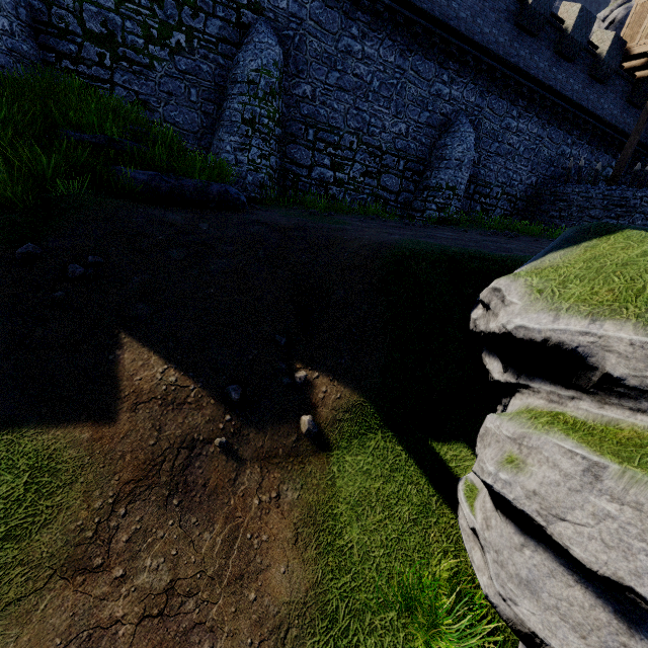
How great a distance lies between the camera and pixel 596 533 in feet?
7.98

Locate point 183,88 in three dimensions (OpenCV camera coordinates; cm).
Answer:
(-531, -892, 1227)

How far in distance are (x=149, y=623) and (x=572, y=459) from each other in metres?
4.30

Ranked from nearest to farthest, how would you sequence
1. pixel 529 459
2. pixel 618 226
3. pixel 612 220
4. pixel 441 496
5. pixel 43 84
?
1. pixel 529 459
2. pixel 618 226
3. pixel 441 496
4. pixel 43 84
5. pixel 612 220

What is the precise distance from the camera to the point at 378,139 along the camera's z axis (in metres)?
15.6

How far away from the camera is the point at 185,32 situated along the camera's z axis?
11.7m

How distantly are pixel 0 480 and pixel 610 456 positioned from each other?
5.97 metres

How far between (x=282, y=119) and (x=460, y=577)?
15.8 metres

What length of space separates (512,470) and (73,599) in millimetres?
4449

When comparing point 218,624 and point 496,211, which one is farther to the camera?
point 496,211

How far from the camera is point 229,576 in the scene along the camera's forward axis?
150 inches

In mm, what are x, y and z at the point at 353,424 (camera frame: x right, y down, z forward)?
(517, 1744, 5609)

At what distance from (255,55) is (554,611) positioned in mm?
15923

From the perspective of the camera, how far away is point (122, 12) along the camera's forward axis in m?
10.9

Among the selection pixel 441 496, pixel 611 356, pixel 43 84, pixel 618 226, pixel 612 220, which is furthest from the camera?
pixel 612 220

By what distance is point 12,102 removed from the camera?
751 cm

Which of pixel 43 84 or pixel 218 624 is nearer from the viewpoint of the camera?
pixel 218 624

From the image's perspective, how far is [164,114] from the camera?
1239 cm

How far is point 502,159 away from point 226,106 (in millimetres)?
15275

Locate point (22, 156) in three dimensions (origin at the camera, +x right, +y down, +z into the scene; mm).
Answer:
(-6355, -3535, 6836)

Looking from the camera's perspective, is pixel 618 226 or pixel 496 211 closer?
pixel 618 226

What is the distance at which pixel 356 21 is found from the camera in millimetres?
13352

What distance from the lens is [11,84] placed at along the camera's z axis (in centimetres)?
851
